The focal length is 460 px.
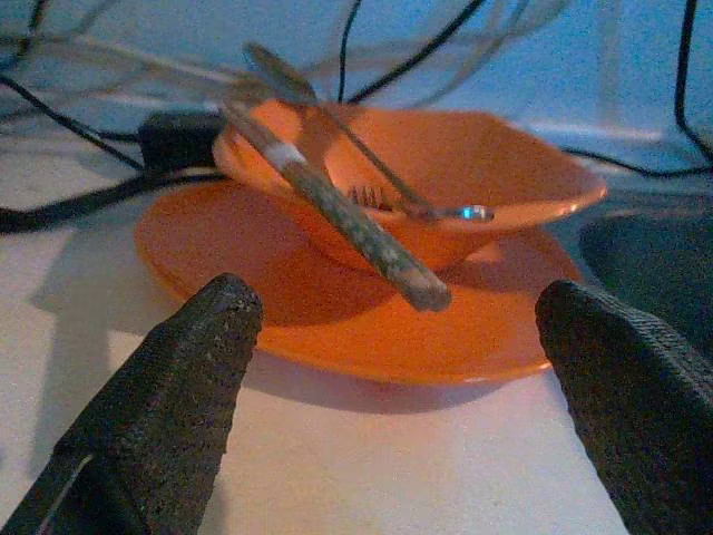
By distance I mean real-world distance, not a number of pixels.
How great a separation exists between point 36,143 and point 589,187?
383 millimetres

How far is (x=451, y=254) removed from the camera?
0.681ft

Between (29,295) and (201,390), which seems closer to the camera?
(201,390)

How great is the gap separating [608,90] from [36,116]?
18.64 inches

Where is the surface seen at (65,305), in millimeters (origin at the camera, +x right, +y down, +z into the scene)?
(-131, 15, 196)

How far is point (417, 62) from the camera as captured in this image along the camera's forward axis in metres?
0.32

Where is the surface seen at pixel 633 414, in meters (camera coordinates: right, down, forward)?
(0.042, 0.022, 0.070)

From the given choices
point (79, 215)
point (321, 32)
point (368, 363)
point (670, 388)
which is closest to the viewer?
point (670, 388)

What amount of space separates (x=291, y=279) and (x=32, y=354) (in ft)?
0.35

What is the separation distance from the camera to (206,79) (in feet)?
1.18

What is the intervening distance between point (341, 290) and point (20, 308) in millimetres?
140

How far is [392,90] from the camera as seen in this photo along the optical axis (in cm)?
37.7

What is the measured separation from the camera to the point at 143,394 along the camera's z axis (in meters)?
0.06

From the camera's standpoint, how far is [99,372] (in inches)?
6.59

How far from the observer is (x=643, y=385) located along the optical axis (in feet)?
0.22

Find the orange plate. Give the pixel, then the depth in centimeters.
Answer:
(334, 323), 19.1 centimeters

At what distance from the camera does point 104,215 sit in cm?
26.3

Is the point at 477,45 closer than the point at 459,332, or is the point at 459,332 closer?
the point at 459,332
